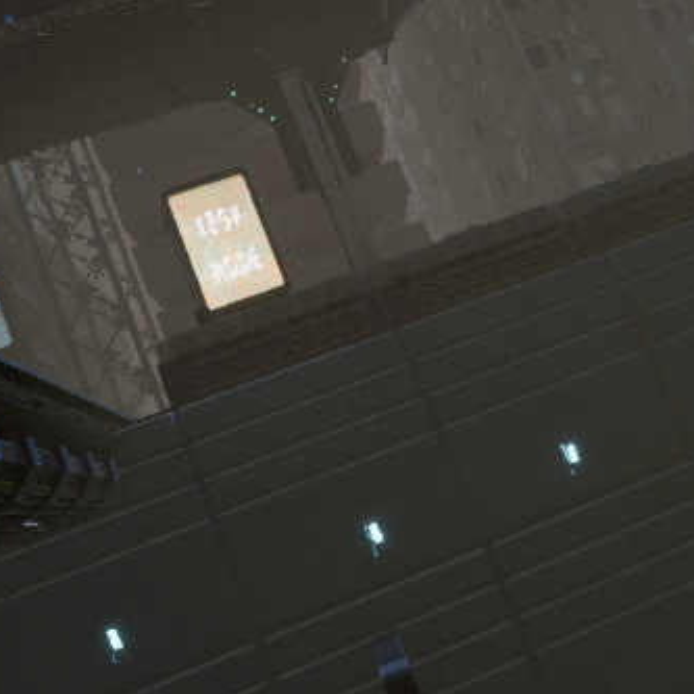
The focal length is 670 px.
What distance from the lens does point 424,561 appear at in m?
16.0

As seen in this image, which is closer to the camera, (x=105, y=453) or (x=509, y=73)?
(x=105, y=453)

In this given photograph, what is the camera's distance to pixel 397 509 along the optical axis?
53.6 feet

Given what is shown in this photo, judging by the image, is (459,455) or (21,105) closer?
(459,455)

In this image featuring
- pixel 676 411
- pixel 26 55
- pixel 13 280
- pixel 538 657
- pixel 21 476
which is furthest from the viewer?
pixel 13 280

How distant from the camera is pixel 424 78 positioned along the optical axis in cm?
3865

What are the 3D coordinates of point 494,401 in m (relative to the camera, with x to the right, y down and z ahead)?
(3.85, 1.47, 16.85)

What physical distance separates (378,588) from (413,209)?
3792 cm

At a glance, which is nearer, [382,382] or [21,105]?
[382,382]

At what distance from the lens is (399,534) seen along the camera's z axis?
16.2 meters

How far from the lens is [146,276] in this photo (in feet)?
95.6

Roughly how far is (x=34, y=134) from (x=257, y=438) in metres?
13.9

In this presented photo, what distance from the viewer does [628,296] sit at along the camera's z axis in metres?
17.6

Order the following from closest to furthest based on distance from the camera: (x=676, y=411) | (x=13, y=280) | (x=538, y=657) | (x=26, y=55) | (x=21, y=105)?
(x=538, y=657)
(x=676, y=411)
(x=26, y=55)
(x=21, y=105)
(x=13, y=280)

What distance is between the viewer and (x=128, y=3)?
20784 mm

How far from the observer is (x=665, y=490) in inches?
637

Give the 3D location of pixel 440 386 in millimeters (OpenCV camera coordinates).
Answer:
(2483, 1115, 17147)

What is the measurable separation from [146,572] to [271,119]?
14838 millimetres

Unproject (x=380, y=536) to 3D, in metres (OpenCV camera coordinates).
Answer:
(0.86, 4.78, 16.09)

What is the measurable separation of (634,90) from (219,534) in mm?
28378

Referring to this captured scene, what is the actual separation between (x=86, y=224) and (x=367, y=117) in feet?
182

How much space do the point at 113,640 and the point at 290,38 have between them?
1919cm

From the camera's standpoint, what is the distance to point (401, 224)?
31196 mm
